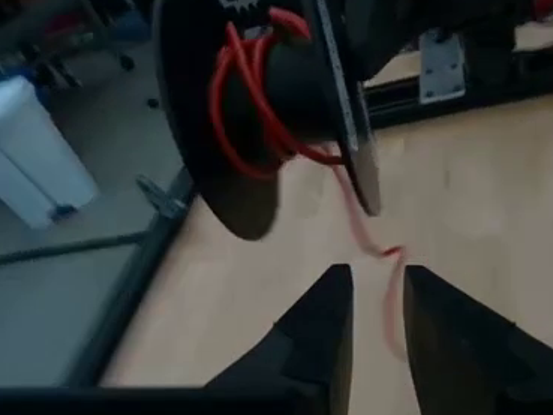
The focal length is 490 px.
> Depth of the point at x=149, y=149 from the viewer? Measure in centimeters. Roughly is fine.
276
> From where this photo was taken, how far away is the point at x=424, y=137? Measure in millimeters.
519
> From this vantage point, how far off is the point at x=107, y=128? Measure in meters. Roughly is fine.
3.24
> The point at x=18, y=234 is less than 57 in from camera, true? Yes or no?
no
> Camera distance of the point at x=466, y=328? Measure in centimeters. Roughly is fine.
7
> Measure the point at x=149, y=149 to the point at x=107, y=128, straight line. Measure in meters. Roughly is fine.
0.65
